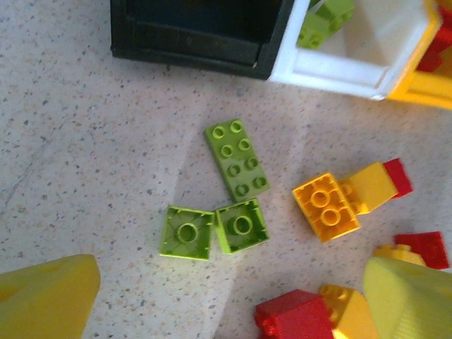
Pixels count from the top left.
Question: In the wrist camera's image, what's the vertical gap between the small lime green lego at (314, 32) and the gripper's pointing direction?
Answer: up by 2.8 inches

Question: can u tell if the green square at (187, 226) is left or right of gripper
Answer: left

Question: Which way is the small lime green lego at (314, 32) from the gripper, left or right?
Answer: right

Question: How far ahead of the fingertips, in the direction they point, is the green square at (187, 226)?
Answer: 3.1 inches

Question: In the approach direction, what's the distance between the fingertips and the small lime green lego at (314, 32)?
Answer: 8.3 inches

